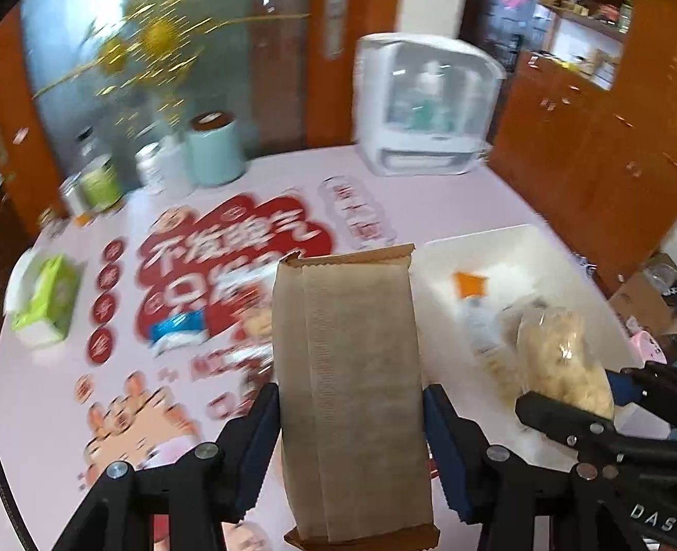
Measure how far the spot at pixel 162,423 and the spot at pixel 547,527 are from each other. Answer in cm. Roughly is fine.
47cm.
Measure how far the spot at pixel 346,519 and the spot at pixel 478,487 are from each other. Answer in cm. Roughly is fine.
6cm.
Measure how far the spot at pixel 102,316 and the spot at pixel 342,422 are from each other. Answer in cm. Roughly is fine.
46cm.
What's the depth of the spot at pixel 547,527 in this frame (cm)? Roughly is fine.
22cm.
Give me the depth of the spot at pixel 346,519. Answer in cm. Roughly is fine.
9cm.
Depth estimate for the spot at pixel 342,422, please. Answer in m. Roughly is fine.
0.10m.
